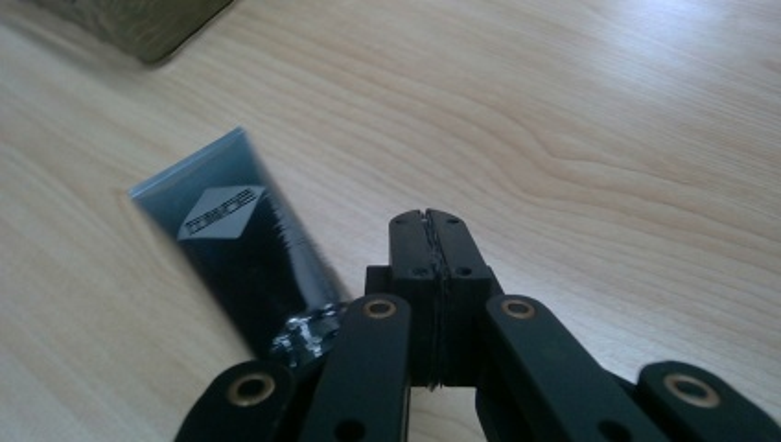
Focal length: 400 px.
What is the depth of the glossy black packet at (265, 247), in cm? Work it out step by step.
Physical size ≈ 4.8 cm
Edges: (206, 285), (301, 225)
Apparent size = sqrt((301 - 206)^2 + (285 - 225)^2) = 112 px
Depth = focal length * physical size / apparent size = 400 * 4.8 / 112 = 17.1 cm
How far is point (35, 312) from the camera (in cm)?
17.2
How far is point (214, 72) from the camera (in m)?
0.229
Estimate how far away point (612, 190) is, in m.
0.181
